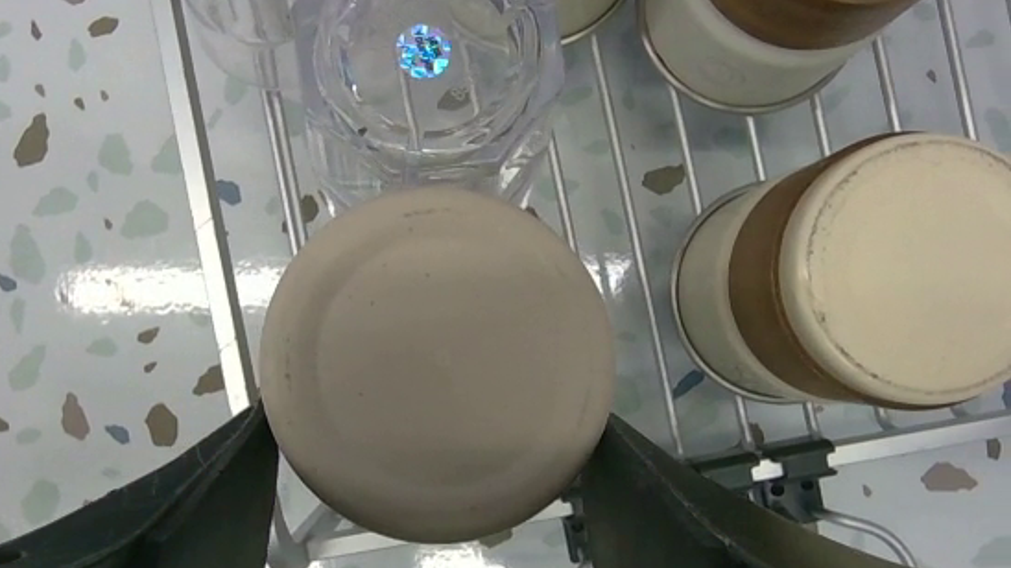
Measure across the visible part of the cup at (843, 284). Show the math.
Physical span: about 6.3 cm
Opposite edges: (843, 150), (843, 401)
Span in pixels = 401 - 150 = 251 px
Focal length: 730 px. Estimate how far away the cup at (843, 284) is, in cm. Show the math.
Depth = focal length * physical span / span in pixels = 730 * 6.3 / 251 = 18.3 cm
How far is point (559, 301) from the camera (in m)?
0.121
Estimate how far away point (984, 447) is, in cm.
28.8
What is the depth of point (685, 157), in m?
0.281
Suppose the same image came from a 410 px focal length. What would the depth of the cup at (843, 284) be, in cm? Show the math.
Depth = focal length * physical span / span in pixels = 410 * 6.3 / 251 = 10.3 cm
